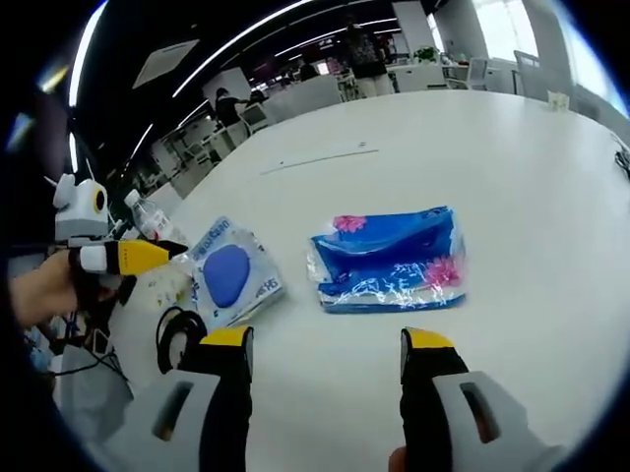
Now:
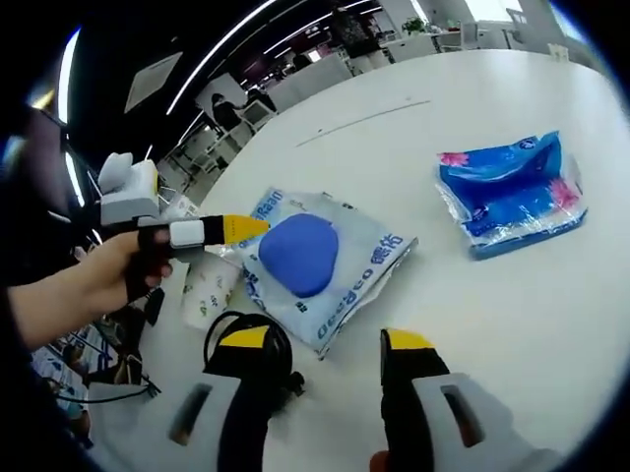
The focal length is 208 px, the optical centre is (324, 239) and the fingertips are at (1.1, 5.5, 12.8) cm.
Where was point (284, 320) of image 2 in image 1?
[205, 320]
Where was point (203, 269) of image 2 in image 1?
[162, 273]
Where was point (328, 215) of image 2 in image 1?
[249, 252]
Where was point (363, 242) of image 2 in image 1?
[260, 279]
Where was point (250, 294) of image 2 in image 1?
[192, 297]
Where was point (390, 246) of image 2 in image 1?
[267, 287]
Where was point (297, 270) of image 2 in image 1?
[220, 287]
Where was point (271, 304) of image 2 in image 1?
[201, 307]
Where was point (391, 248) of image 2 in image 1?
[267, 289]
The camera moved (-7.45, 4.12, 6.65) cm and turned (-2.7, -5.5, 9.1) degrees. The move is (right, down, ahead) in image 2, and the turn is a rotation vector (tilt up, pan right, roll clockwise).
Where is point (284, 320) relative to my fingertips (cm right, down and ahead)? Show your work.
Match in image 1: (205, 320)
Lens distortion: too large to triangulate
Depth by eye ≈ 15.8 cm
Right of the camera ≈ -3.2 cm
Down from the camera ≈ 6.6 cm
Offset = (right, down, depth) - fingertips = (-3.2, 6.6, 15.8) - (1.1, 5.5, 12.8) = (-4.3, 1.1, 3.0) cm
Between the fingers? no
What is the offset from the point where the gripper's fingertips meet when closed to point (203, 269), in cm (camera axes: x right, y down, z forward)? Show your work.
Match in image 1: (162, 273)
Lens distortion: too large to triangulate
Depth by eye ≈ 19.2 cm
Right of the camera ≈ -12.9 cm
Down from the camera ≈ 3.2 cm
Offset = (right, down, depth) - fingertips = (-12.9, 3.2, 19.2) - (1.1, 5.5, 12.8) = (-14.0, -2.3, 6.4) cm
Between the fingers? no
